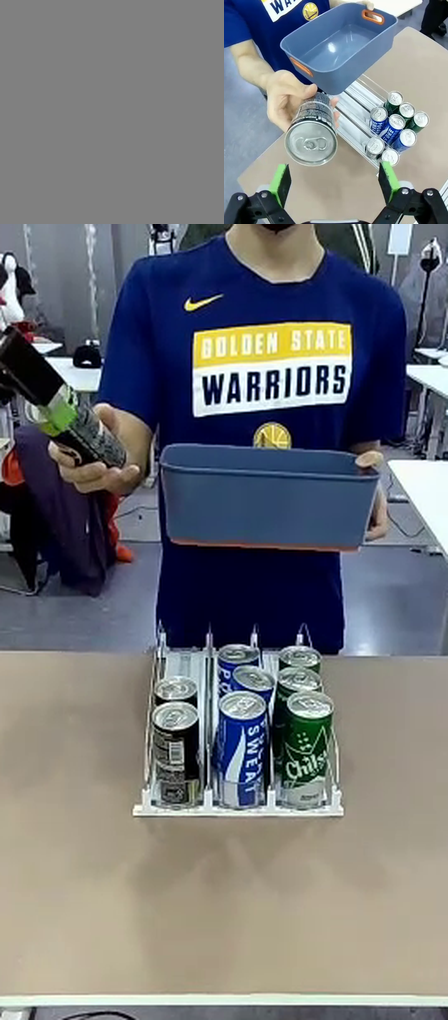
- deeper object, the black can at (312,140) vs the point at (399,177): the point at (399,177)
- deeper object, the point at (385,154) vs the point at (265,154): the point at (265,154)
- deeper object, the point at (245,137) vs the point at (390,120): the point at (245,137)
